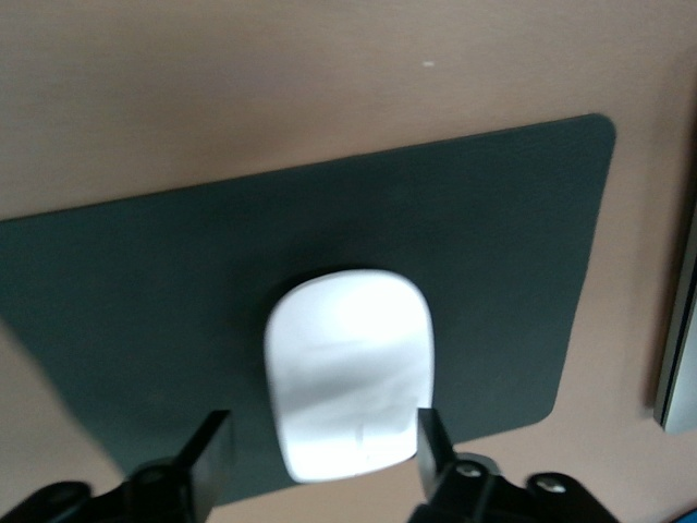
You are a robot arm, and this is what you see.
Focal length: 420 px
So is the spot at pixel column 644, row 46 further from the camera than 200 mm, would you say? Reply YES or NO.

NO

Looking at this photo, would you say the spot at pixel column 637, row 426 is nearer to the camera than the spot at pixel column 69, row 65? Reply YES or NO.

NO

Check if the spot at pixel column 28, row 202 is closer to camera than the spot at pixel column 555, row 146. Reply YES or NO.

YES

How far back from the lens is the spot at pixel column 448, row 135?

129 mm

